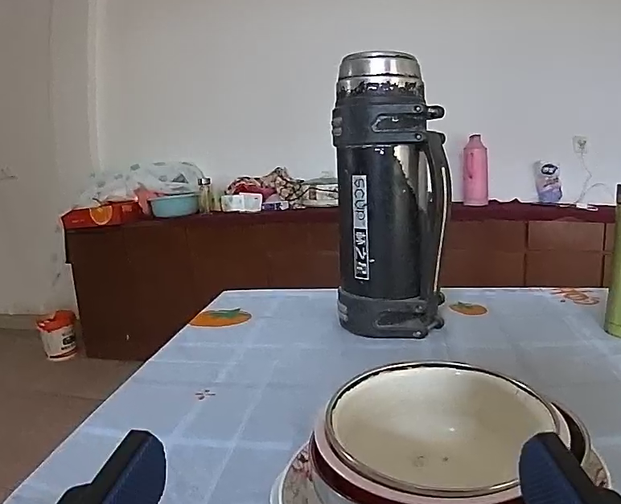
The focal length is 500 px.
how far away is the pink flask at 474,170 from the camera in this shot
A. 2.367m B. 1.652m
A. 2.367m

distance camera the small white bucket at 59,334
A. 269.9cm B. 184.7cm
A. 269.9cm

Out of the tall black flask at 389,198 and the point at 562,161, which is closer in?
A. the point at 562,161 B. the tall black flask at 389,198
B. the tall black flask at 389,198

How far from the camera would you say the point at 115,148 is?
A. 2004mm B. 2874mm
B. 2874mm

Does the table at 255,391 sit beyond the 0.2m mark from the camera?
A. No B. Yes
B. Yes

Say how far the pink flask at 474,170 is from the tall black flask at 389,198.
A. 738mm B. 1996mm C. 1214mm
B. 1996mm

